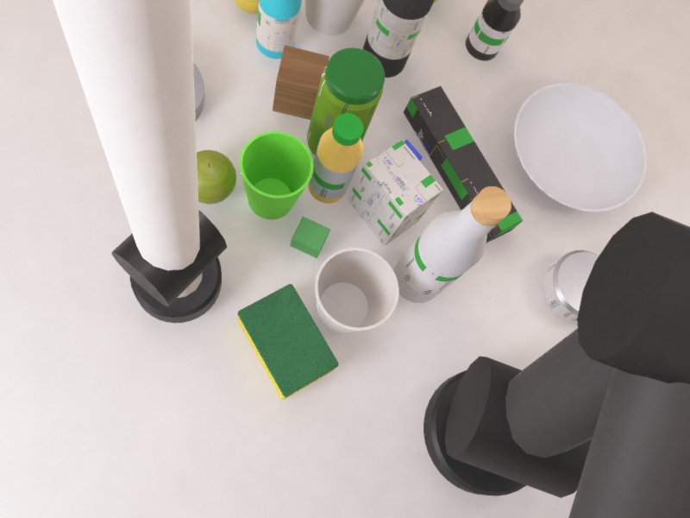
Q1. Guess how far the jar seen at (346, 91) is from the lens. In centimetres, please. Roughly is fine. Don't use digits.
A1. Sixty-four centimetres

Q2. Guess how far the block seen at (310, 237) is from the lens. In centimetres, please. Roughly is fine. Don't use digits.
A2. Seventy-two centimetres

Q3. Guess how far the sponge seen at (286, 341) is from the lens. In centimetres, please. Roughly is fine. Don't use digits.
A3. Sixty-seven centimetres

